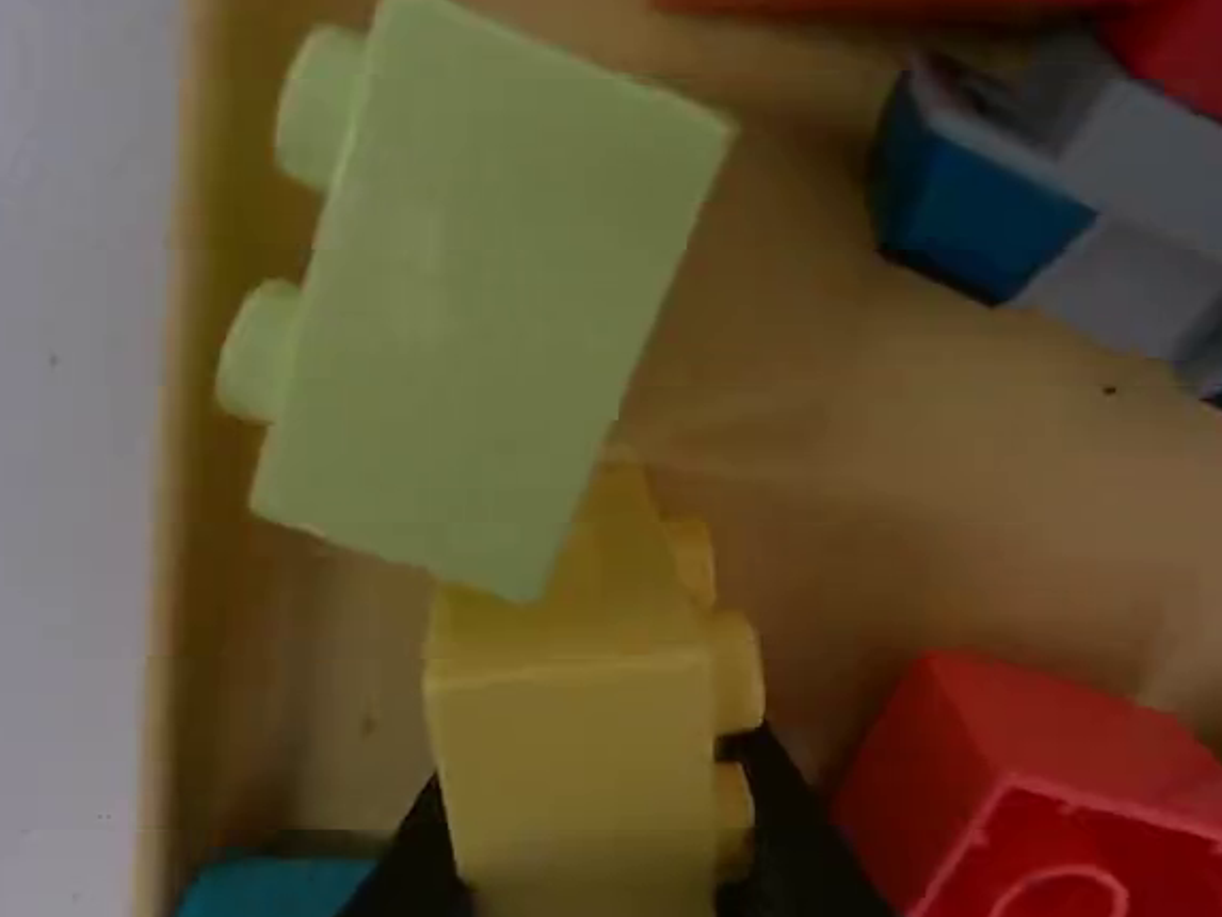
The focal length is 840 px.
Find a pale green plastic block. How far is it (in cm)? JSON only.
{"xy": [515, 186], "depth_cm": 4.7}
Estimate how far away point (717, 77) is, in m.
0.07
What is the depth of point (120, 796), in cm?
10.3
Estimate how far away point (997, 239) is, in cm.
6.4
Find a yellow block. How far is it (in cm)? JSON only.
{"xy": [581, 704], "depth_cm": 5.5}
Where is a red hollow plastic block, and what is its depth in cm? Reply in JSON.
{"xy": [1033, 815], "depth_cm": 7.9}
